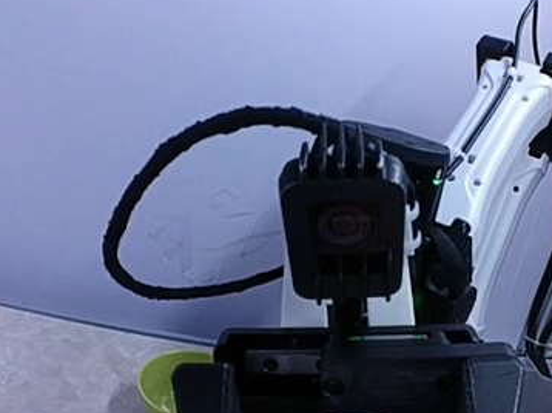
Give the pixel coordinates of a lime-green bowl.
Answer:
(162, 390)

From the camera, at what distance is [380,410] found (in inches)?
7.09

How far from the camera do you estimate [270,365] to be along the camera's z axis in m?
0.19

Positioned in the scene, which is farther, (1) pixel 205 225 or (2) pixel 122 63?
(1) pixel 205 225

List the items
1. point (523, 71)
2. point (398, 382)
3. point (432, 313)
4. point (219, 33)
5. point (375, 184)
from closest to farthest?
1. point (375, 184)
2. point (398, 382)
3. point (432, 313)
4. point (523, 71)
5. point (219, 33)

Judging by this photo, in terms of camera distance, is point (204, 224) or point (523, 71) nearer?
point (523, 71)

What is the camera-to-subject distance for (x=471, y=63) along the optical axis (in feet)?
2.10

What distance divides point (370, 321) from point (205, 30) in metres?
0.51

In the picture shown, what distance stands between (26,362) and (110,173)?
25.9cm

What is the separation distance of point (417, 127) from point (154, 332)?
1.411ft

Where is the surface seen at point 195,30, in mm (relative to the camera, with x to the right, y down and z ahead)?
(-100, -210, 628)

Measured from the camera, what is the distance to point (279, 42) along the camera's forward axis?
633mm

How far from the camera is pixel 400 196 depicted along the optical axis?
14.6 centimetres

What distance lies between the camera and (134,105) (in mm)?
658

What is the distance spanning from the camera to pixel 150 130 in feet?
2.19

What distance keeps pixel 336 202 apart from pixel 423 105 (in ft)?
1.80

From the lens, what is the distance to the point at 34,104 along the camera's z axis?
2.150 feet

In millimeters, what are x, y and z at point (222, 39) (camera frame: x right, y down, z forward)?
(-66, -199, 632)
